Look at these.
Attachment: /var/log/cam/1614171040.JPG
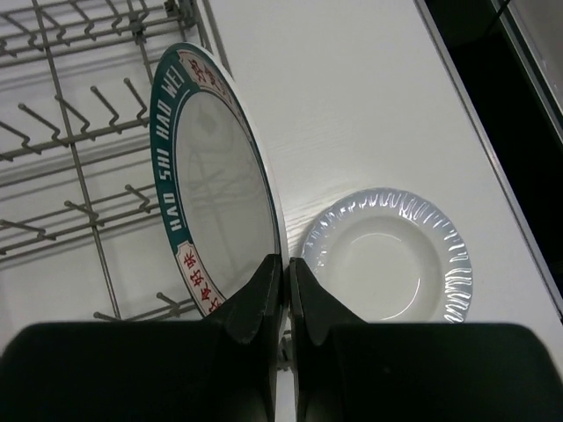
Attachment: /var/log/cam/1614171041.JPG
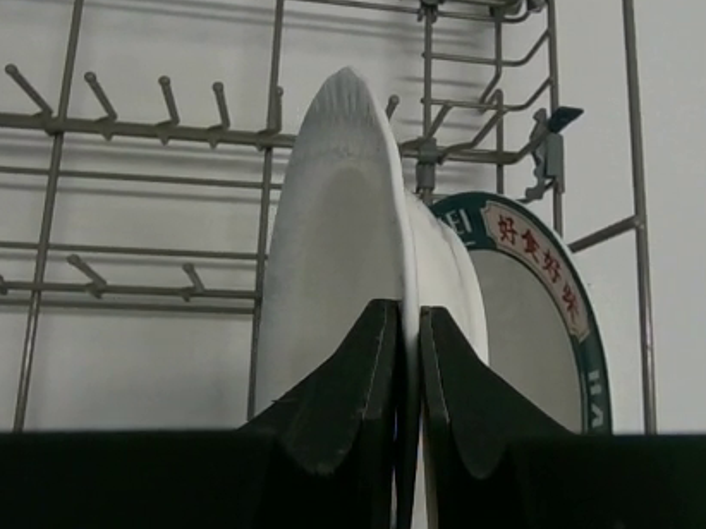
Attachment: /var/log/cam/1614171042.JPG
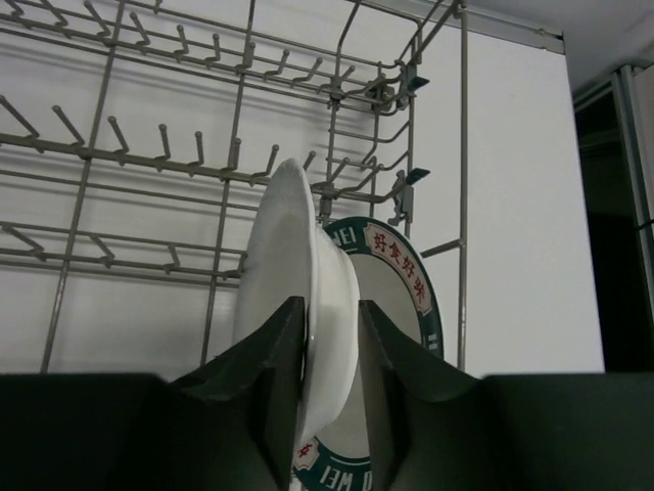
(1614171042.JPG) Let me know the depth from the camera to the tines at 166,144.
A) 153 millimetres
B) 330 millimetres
B)
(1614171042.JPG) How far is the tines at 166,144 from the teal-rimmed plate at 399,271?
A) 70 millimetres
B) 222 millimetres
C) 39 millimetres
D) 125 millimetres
B)
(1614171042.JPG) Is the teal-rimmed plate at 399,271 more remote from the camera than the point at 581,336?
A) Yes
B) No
B)
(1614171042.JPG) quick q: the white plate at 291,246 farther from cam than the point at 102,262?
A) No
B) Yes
A)
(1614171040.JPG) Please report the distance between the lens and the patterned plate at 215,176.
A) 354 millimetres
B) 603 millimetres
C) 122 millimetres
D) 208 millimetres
D)
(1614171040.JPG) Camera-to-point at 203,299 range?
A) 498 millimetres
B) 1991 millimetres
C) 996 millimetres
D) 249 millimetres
D)
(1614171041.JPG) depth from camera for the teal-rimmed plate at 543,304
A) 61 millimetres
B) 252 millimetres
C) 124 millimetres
B)
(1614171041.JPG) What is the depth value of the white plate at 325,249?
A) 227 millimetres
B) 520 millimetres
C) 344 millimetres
A)
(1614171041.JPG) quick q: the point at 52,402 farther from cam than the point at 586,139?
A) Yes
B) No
B)
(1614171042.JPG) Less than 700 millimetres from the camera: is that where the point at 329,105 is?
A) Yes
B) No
A)
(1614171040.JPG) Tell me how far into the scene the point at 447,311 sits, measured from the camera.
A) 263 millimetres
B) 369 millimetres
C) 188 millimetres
B)
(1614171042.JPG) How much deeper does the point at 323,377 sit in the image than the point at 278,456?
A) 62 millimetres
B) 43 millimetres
A)
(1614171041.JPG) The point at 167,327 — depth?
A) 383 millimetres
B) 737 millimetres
A)
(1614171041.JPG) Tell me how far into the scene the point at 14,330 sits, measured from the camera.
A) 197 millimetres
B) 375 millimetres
B)
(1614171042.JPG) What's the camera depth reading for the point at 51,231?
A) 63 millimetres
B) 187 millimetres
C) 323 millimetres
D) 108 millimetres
C)
